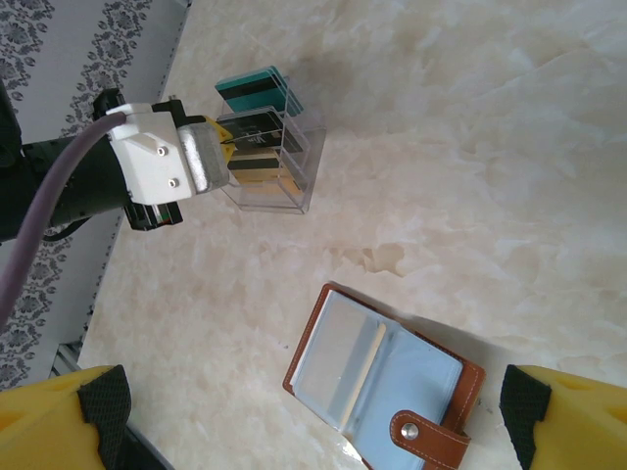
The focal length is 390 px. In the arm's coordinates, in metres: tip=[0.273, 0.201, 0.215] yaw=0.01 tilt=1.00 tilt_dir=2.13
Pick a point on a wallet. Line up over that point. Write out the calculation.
Wallet: pixel (395, 392)
Where the gripper would land: (516, 378)
Error right in the picture ≈ -0.077 m
Error up in the picture ≈ -0.008 m
Picture right, in the arm's axes = (cos(yaw), sin(yaw)) = (cos(0.01), sin(0.01)) = (1.000, 0.010)
Picture up, in the arm's axes = (-sin(yaw), cos(yaw)) = (-0.010, 1.000)
Move = error right × picture right + error up × picture up = -0.077 × (1.000, 0.010) + (-0.008) × (-0.010, 1.000) = (-0.077, -0.009) m
Target = tip + move = (0.273, 0.201) + (-0.077, -0.009) = (0.196, 0.192) m
Length of the move = √((-0.077)² + (-0.009)²) = 0.078 m
Lined up to begin with (within 0.02 m)? 0.078 ≥ 0.02, so no
